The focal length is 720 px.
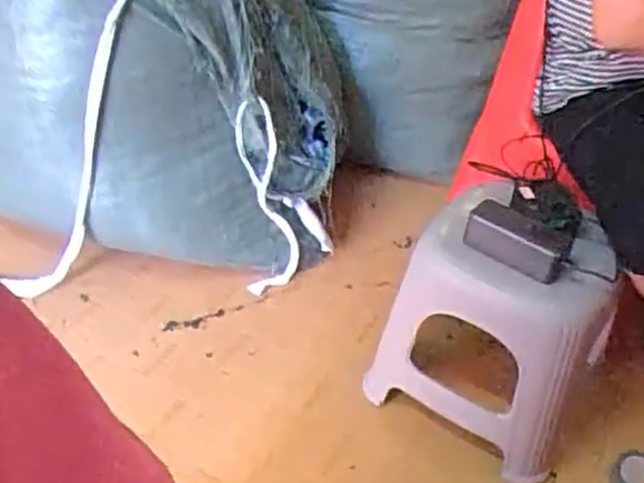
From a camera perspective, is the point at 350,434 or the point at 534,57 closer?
the point at 350,434

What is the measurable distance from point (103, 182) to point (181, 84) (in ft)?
0.678

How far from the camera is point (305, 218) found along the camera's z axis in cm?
140.0

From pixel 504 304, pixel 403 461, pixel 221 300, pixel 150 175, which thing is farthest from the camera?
pixel 221 300

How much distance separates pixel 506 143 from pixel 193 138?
1.789 ft

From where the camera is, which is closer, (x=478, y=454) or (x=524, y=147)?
(x=478, y=454)

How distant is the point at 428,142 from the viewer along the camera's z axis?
5.525 feet

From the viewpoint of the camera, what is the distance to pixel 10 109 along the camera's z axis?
1222 millimetres

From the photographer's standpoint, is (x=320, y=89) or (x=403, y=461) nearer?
(x=403, y=461)

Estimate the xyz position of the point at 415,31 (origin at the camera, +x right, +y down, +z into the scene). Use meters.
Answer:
(0.209, -0.467, 1.603)

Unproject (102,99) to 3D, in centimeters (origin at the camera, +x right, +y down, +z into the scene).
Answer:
(-35.2, -22.8, 116.3)

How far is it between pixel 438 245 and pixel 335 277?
16.70 inches

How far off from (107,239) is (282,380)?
419 mm

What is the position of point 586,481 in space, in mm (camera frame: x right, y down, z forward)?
(399, 362, 1078)

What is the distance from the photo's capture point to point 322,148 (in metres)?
1.408

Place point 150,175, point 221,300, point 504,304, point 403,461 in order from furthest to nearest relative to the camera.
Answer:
1. point 221,300
2. point 150,175
3. point 403,461
4. point 504,304

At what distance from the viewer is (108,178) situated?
119.6cm

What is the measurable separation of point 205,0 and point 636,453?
1.000 metres

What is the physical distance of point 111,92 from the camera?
1179mm

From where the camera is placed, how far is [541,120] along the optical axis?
1.246 meters

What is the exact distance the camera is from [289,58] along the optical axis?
53.41 inches

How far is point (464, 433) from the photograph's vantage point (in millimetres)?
1105

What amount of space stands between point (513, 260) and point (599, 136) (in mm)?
355
